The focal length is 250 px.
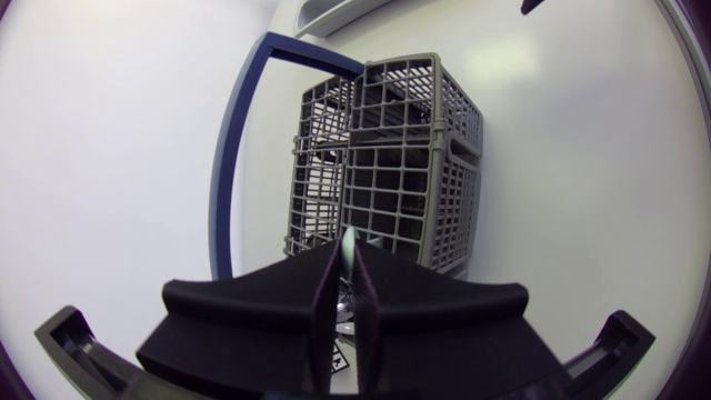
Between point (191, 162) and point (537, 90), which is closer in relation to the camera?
point (537, 90)

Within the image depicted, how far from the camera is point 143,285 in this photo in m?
0.417

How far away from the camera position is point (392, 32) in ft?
1.044

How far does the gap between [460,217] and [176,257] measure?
0.608m

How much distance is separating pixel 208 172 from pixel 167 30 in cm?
43.3

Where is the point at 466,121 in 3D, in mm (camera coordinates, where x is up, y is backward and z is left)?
(50, -190, -101)

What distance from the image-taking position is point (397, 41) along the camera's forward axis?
0.312 m

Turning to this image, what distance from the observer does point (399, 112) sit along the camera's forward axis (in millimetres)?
169

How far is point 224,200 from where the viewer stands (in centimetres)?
11.9

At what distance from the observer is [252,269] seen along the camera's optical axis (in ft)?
1.831

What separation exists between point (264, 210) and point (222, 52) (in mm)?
482

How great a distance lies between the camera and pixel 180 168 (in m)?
0.522

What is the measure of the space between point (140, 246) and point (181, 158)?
0.240m

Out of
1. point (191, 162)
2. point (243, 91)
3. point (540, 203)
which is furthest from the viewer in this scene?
point (191, 162)

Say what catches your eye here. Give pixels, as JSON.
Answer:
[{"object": "thin pale utensil", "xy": [349, 245]}]

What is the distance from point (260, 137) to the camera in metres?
0.577

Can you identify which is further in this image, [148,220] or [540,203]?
[148,220]

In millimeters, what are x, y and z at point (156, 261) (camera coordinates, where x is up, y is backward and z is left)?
(-191, -453, 449)
